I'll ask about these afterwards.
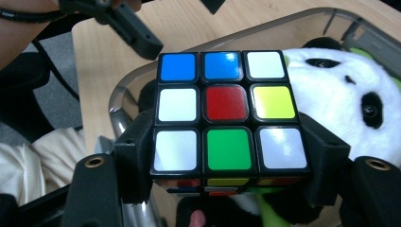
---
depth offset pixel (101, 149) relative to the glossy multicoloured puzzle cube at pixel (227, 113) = 7.6 centimetres
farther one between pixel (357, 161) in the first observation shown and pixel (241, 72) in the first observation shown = pixel (241, 72) in the first observation shown
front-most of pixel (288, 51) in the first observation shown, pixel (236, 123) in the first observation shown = pixel (236, 123) in the first observation shown
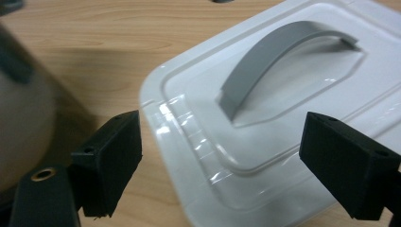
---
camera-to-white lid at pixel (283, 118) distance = 16.1 centimetres
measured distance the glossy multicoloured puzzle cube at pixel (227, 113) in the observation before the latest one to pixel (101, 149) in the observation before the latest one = 12.0 centimetres
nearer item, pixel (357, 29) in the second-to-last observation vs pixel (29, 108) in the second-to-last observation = pixel (357, 29) in the second-to-last observation
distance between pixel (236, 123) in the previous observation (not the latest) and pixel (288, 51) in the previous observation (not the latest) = 14.7 centimetres
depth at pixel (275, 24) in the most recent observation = 21.8 centimetres
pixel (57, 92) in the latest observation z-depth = 23.2 centimetres
